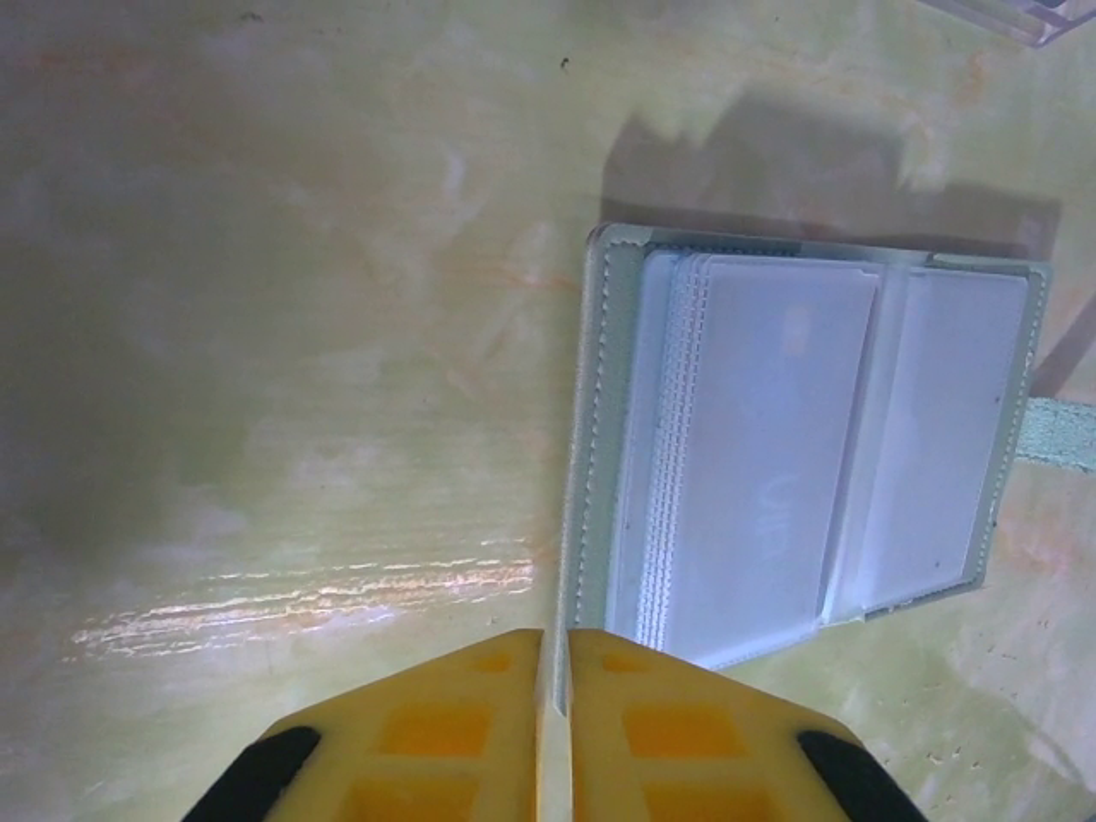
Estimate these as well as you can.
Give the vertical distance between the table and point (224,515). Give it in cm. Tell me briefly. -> Point (224,515) is 0.0 cm above the table.
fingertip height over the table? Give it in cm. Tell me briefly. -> To bring its tips level with the table, the hand must descend 4.0 cm.
